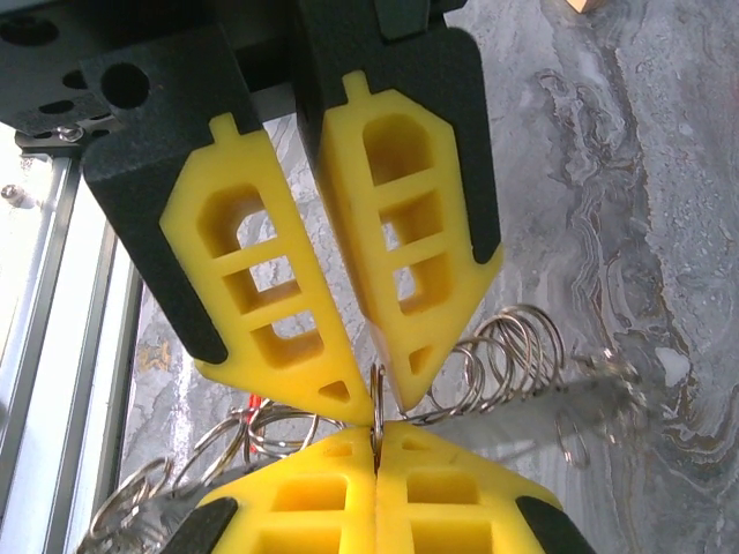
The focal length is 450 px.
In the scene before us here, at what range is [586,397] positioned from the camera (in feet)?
0.782

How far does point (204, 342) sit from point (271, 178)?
0.094 feet

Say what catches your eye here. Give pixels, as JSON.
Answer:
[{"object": "keyring", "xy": [508, 359]}]

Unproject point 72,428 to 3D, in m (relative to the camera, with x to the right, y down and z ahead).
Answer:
(-0.148, 0.075, 0.220)

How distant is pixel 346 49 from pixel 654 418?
0.831 feet

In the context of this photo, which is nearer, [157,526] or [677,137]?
[157,526]

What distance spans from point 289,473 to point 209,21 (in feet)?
0.229

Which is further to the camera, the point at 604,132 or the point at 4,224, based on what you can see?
the point at 604,132

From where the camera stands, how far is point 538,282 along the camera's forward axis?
0.868 feet

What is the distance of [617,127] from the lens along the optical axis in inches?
12.48

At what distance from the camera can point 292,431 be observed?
0.739 feet

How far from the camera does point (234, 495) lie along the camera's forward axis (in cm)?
6.5

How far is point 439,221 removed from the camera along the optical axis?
0.257 feet

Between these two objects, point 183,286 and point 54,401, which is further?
point 54,401

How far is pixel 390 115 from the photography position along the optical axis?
2.72 inches

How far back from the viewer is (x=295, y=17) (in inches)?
2.56

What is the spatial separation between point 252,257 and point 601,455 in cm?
22.7

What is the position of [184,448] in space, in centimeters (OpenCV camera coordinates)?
(-9.1, 8.3, 21.9)
